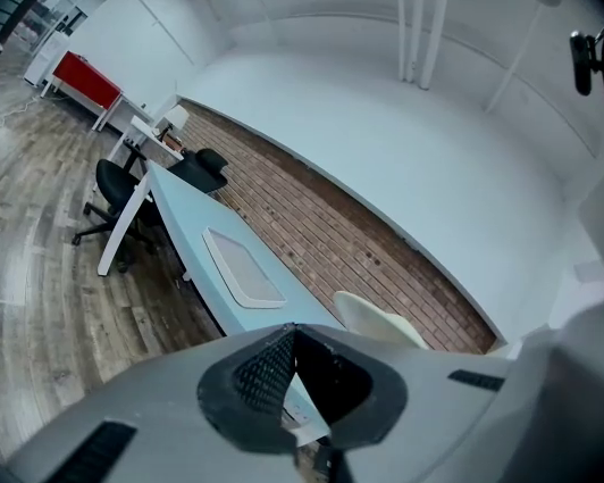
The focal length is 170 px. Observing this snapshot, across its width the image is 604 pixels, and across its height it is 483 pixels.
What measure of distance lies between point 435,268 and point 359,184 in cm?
77.6

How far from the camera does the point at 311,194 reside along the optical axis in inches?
51.55

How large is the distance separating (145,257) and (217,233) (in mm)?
1139

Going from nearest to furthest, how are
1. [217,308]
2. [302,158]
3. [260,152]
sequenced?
[217,308] → [302,158] → [260,152]

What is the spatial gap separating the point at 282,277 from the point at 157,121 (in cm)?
440.3

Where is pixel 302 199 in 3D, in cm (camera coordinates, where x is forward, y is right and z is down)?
(131.8, 0.5, -33.0)

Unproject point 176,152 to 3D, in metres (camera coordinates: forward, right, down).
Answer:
(1.382, -1.274, -0.904)

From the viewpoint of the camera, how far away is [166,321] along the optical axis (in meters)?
0.902

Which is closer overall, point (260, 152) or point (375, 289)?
point (375, 289)

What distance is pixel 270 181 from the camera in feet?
4.681

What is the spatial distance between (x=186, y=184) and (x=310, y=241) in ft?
2.939

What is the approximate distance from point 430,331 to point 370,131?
59.63 inches

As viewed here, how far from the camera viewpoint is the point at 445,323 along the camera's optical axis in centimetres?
90.3

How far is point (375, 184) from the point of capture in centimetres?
107.3

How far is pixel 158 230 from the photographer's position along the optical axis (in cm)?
154.6

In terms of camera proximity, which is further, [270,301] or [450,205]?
[450,205]

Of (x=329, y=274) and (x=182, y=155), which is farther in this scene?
(x=182, y=155)

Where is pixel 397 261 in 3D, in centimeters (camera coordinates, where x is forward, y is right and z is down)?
(106.8, 64.4, 13.9)

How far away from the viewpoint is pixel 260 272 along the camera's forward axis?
66.3 centimetres

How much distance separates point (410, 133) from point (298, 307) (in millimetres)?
1469

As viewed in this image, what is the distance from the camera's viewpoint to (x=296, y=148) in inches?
50.15

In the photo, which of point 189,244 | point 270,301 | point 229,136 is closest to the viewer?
point 189,244

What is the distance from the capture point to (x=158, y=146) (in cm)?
121.5
